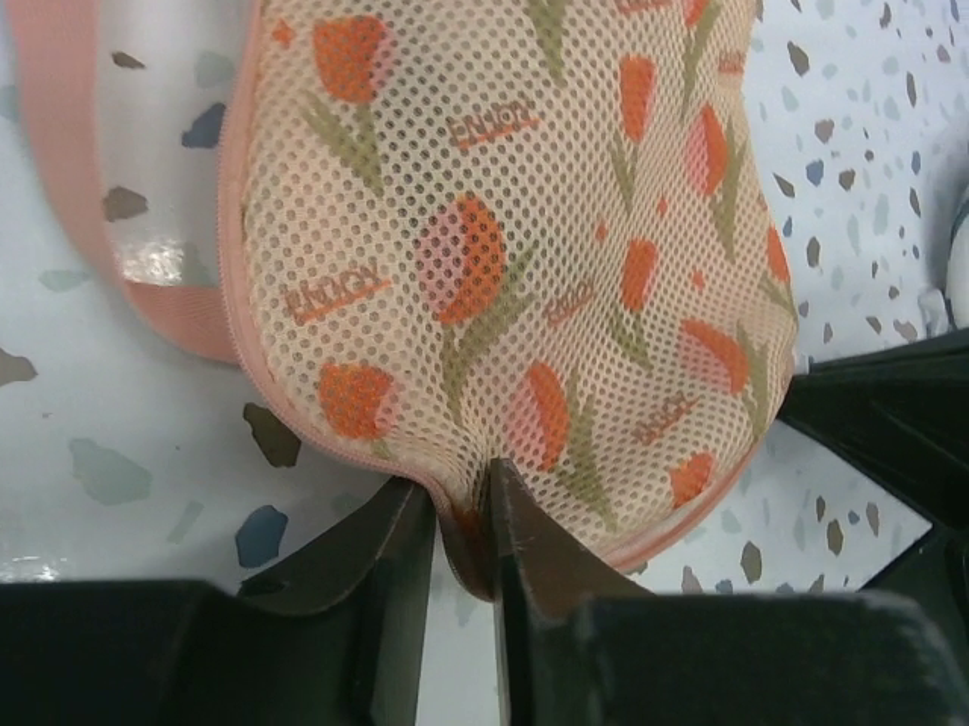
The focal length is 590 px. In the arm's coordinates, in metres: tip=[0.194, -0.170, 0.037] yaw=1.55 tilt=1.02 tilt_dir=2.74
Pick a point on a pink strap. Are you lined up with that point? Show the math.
Pink strap: pixel (55, 31)
Where the gripper would land if lowered straight down: (461, 465)
Error right in the picture ≈ -0.090 m
Error up in the picture ≈ 0.096 m
Picture right, in the arm's axes = (cos(yaw), sin(yaw)) = (cos(1.55), sin(1.55)) = (0.021, 1.000)
Picture up, in the arm's axes = (-sin(yaw), cos(yaw)) = (-1.000, 0.021)
Move = error right × picture right + error up × picture up = -0.090 × (0.021, 1.000) + 0.096 × (-1.000, 0.021) = (-0.098, -0.088) m
Goal = tip + move = (0.194, -0.170) + (-0.098, -0.088) = (0.096, -0.258) m
Distance to move = √((-0.098)² + (-0.088)²) = 0.132 m
Lined up (within 0.02 m)? 0.132 ≥ 0.02, so no
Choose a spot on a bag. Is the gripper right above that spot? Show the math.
Bag: pixel (500, 245)
Where the gripper would land if lowered straight down: (461, 465)
Error right in the picture ≈ 0.000 m
Error up in the picture ≈ 0.052 m
Picture right, in the arm's axes = (cos(yaw), sin(yaw)) = (cos(1.55), sin(1.55)) = (0.021, 1.000)
Picture up, in the arm's axes = (-sin(yaw), cos(yaw)) = (-1.000, 0.021)
Move = error right × picture right + error up × picture up = 0.000 × (0.021, 1.000) + 0.052 × (-1.000, 0.021) = (-0.052, 0.001) m
Goal = tip + move = (0.194, -0.170) + (-0.052, 0.001) = (0.142, -0.169) m
Distance to move = √((-0.052)² + 0.001²) = 0.052 m
Lined up (within 0.02 m)? 0.052 ≥ 0.02, so no
